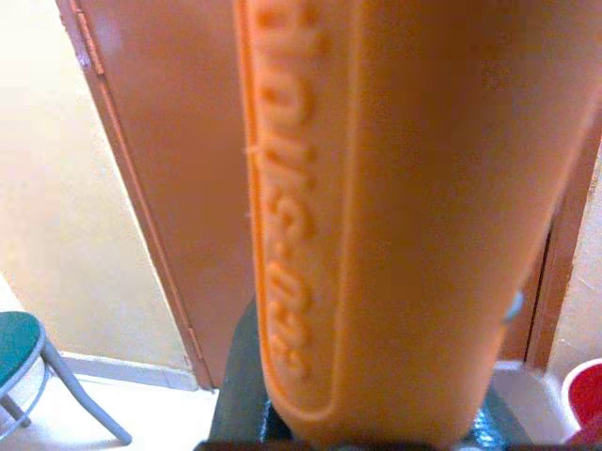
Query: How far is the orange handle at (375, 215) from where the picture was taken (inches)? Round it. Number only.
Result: 2
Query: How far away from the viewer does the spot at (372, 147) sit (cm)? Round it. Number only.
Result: 5
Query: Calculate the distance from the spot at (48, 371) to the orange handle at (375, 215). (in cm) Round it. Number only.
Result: 100
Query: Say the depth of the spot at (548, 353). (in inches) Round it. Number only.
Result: 29
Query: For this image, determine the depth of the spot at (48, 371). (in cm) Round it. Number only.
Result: 82
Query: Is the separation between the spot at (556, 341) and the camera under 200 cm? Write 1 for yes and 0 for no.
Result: 1
